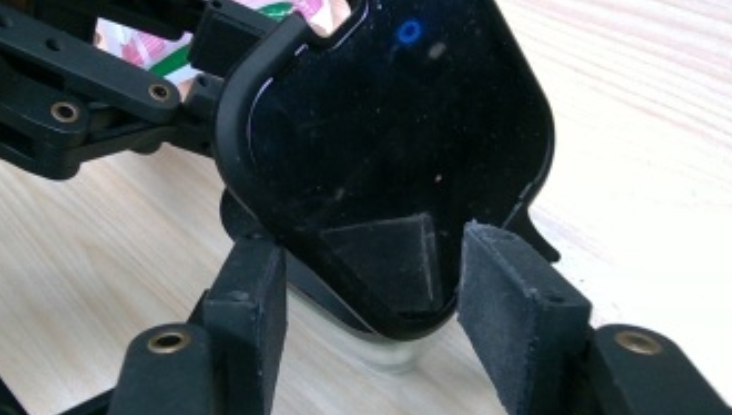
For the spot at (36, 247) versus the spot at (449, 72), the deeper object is the spot at (36, 247).
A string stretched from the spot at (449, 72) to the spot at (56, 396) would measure 21.4 centimeters.
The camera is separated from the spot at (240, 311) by 6.8 centimeters.
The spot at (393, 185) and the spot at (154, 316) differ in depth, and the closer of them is the spot at (393, 185).
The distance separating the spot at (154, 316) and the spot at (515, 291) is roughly 19.1 centimeters.
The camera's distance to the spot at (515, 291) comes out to 7.6 centimeters.
